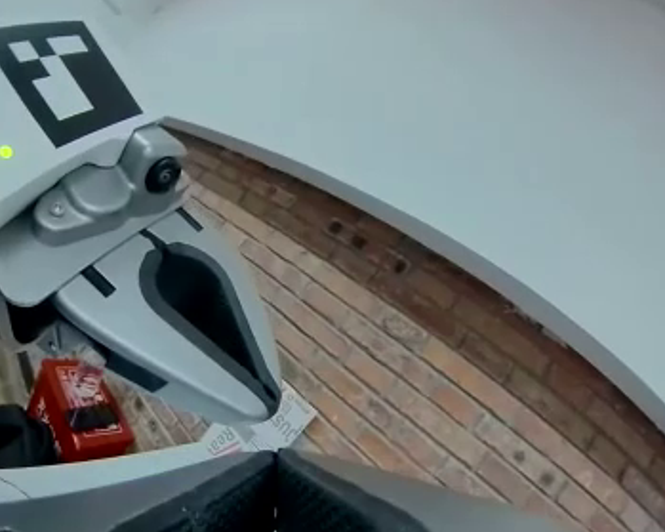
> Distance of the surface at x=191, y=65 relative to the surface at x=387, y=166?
Approx. 108.5 cm.
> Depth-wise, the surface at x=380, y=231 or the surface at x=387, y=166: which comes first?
The surface at x=387, y=166.
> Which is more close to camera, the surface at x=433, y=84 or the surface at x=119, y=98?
The surface at x=119, y=98.
